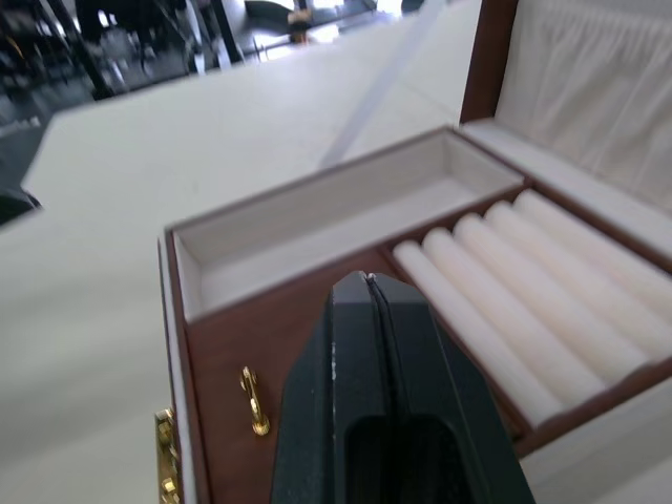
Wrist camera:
Quick one: depth of the surface at x=532, y=65? Measure in centimeters. Return JSON.
Answer:
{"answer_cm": 18.9}
If you stretched a string from the surface at x=532, y=65 straight to the surface at x=544, y=131, how long would it be? Measure in centimeters. Return JSON.
Answer:
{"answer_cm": 3.2}
For the log: distance between the surface at x=632, y=290 and the surface at x=480, y=386? Measure in centimeters. Return JSON.
Answer:
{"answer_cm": 10.0}
Which of these is closer to the viewer: the surface at x=554, y=299 or the surface at x=480, y=386? Return JSON.
Answer:
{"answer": "surface at x=480, y=386"}
